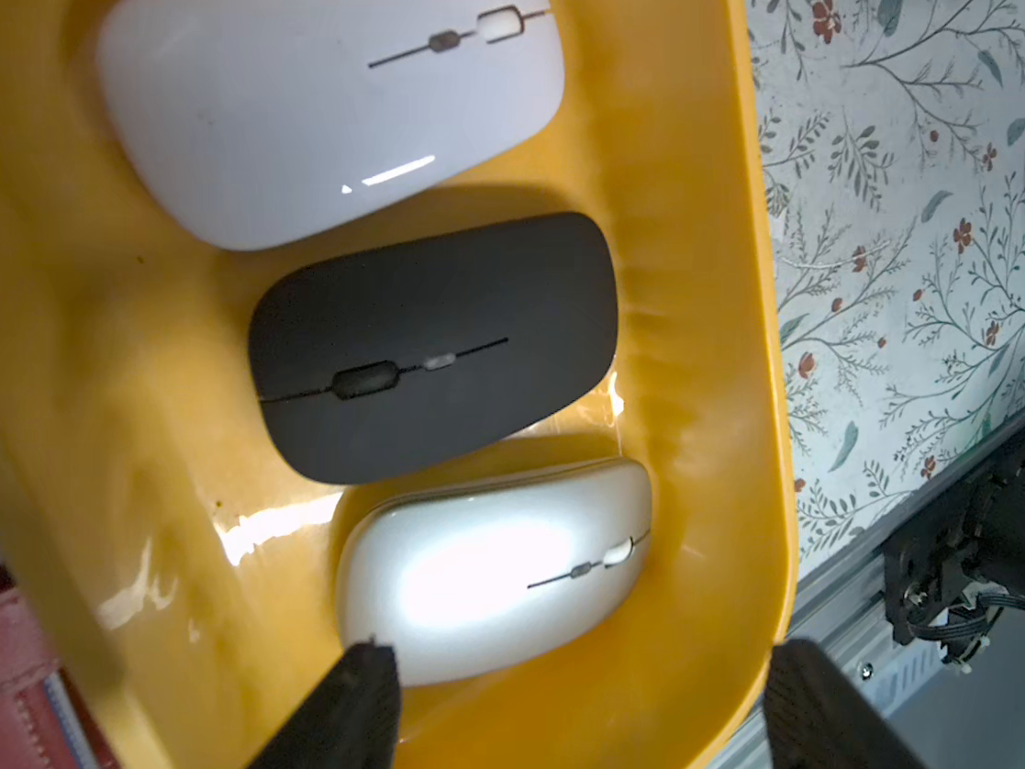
Width-wise, the silver mouse seen at (494, 573) comes in at 5.6 cm.
Based on the photo, the length of the silver mouse seen at (494, 573) is estimated at 10.4 cm.
From the storage box seen at (738, 200) to the white mouse seen at (326, 69) it is 10.3 cm.
The silver mouse seen at (494, 573) lies at roughly 17.9 cm from the camera.
